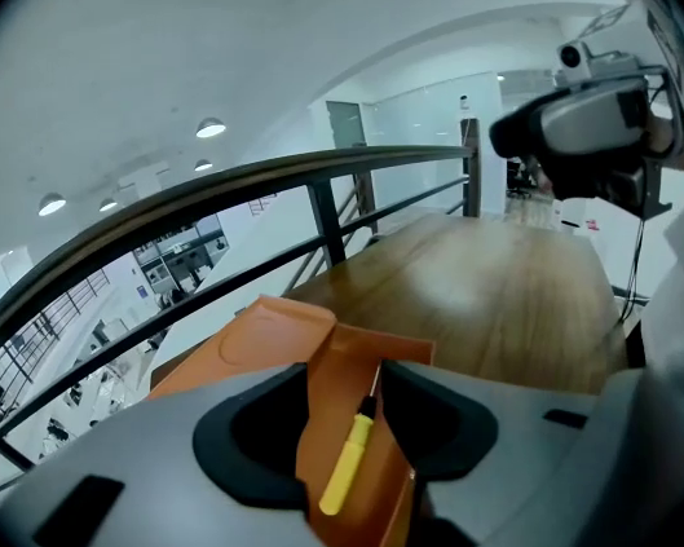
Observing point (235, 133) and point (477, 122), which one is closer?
point (477, 122)

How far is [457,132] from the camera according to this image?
2676 millimetres

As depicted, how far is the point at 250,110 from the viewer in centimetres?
308.0

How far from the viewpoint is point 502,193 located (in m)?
2.951

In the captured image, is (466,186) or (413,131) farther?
(413,131)

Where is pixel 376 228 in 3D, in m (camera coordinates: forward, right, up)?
(2.647, 0.488, 0.635)

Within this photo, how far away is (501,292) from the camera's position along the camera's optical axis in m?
0.278

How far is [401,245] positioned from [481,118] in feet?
12.666

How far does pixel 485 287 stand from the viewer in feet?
0.982

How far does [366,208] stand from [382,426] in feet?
8.495

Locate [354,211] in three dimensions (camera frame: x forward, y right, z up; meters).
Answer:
(2.518, 0.172, 0.832)

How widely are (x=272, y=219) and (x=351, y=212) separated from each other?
1.024 meters

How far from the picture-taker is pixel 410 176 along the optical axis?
3.659 meters

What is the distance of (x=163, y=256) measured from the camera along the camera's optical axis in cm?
477.0

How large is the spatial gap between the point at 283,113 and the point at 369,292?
13.638 ft

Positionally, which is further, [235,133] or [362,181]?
[235,133]

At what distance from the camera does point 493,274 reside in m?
0.323

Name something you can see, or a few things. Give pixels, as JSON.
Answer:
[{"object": "screwdriver", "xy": [348, 463]}]
